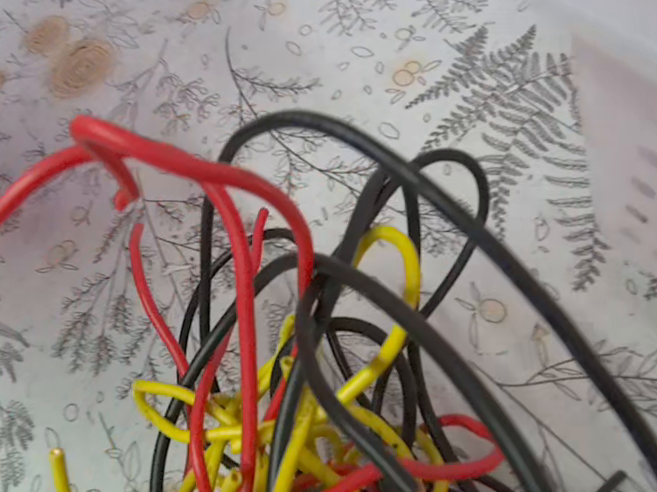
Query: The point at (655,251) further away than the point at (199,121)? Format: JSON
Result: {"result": false}
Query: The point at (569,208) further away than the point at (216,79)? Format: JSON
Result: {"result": false}
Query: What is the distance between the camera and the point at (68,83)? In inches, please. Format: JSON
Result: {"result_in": 11.5}
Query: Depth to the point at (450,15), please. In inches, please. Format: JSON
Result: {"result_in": 10.8}
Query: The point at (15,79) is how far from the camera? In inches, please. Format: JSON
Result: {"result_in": 11.9}
